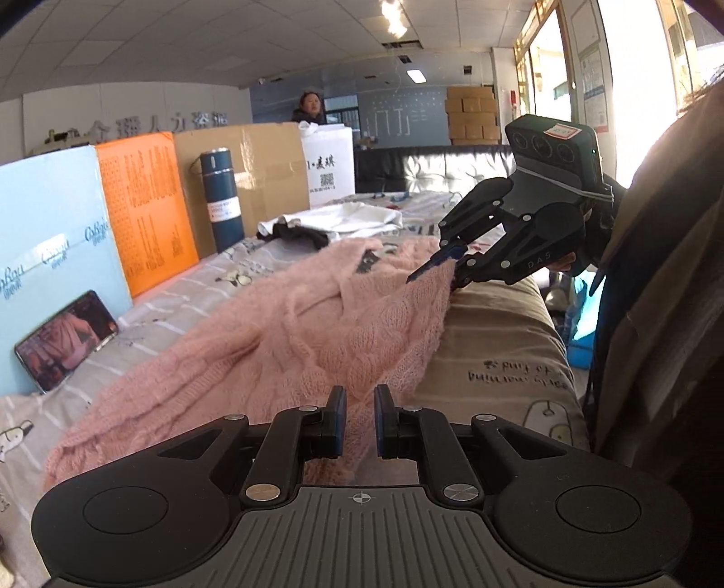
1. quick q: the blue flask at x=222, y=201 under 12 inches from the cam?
no
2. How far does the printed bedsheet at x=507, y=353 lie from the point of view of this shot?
about 9.8 inches
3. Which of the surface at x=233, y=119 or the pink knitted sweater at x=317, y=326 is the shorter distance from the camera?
the pink knitted sweater at x=317, y=326
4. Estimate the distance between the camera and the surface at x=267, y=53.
about 142.1 inches
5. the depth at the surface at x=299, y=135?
about 33.3 inches
